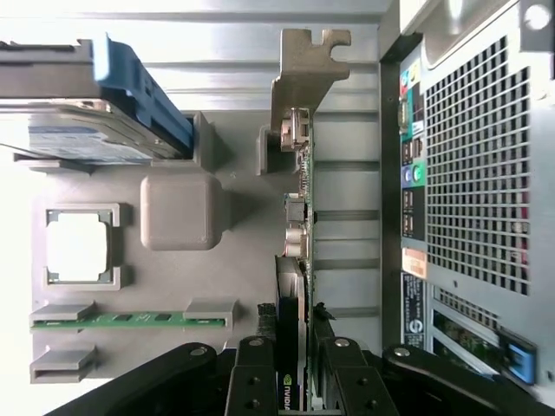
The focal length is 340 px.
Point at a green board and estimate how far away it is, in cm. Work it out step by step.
Position in the image: (124, 320)
Endpoints: (35, 321), (190, 319)
Size in pixels = √((190 − 35)² + (321 − 319)²) = 155 px
Physical size ≈ 11.0 cm
Distance from the camera = focal length × physical size / size in pixels = 340 × 11.0 / 155 = 24.1 cm
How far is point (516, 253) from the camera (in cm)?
14.0
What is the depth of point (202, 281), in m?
0.267
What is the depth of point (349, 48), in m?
0.274
